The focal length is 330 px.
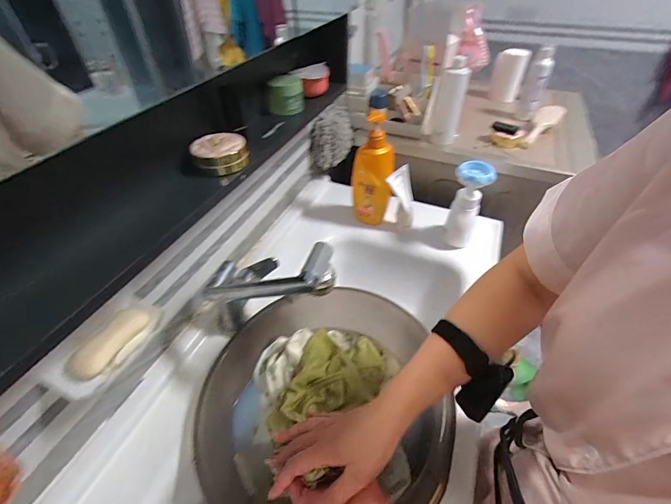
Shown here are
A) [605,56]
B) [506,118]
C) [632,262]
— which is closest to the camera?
[632,262]

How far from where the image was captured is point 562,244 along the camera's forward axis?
302 millimetres

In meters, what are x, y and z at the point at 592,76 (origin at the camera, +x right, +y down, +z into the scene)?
(1.301, -0.886, 1.664)

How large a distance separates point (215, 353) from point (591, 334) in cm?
55.4

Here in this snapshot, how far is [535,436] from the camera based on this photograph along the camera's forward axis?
38.2 cm

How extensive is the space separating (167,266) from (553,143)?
94.5cm

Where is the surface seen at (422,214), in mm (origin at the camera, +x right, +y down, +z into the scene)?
(227, -99, 861)

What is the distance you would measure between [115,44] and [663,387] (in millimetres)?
2753

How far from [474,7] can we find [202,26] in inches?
61.45

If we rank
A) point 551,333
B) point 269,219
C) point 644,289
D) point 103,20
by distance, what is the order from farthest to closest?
point 103,20 → point 269,219 → point 551,333 → point 644,289

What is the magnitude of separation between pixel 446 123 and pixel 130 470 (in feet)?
3.167

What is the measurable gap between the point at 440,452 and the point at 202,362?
0.406 m

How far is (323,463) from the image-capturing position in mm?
336

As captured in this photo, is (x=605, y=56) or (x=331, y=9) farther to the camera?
(x=331, y=9)

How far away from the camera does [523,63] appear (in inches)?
39.47

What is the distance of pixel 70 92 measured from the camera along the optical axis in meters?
0.556

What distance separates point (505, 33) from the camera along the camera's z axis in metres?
1.476

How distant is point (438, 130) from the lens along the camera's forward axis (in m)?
0.903

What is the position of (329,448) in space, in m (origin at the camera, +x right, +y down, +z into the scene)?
(-0.006, 0.200, 0.337)

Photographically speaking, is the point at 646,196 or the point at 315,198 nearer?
the point at 646,196

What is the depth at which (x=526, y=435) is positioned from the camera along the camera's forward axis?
387 millimetres

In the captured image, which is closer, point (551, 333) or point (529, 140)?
point (551, 333)

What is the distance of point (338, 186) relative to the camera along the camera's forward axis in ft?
3.165
